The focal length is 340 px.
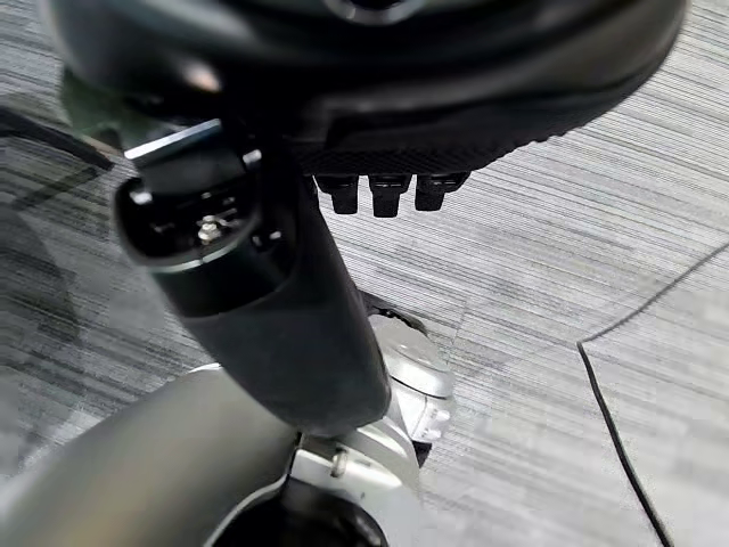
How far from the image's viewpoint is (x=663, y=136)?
60.8 cm

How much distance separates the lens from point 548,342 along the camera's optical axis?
59.8 centimetres

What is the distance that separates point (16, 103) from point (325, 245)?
1059 mm

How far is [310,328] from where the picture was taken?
6.6 cm

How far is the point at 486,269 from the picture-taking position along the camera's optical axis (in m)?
0.614

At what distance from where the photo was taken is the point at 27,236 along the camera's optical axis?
0.683m

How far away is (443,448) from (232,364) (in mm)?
623

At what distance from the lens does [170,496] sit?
0.112 meters

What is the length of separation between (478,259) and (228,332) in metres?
0.605

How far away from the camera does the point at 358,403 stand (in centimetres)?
9.8

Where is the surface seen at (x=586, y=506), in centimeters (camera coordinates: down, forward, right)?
(38.1, 58.4, 38.2)

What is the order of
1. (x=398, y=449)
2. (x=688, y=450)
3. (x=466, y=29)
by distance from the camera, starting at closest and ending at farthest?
(x=466, y=29)
(x=398, y=449)
(x=688, y=450)

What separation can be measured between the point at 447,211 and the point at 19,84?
0.949 m

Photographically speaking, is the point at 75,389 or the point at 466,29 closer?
the point at 466,29

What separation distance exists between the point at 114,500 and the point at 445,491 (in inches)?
24.20

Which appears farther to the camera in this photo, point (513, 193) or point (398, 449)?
point (513, 193)

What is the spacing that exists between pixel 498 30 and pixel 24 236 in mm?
951

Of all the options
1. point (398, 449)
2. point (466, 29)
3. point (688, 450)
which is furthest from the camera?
point (688, 450)

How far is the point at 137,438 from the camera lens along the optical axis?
12.5 centimetres

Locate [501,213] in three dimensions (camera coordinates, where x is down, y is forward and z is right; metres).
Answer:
(-0.128, 0.619, 0.250)

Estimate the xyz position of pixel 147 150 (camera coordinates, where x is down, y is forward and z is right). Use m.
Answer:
(-0.019, 0.048, -0.031)

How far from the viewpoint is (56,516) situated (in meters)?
0.097

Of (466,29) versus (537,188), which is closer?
(466,29)
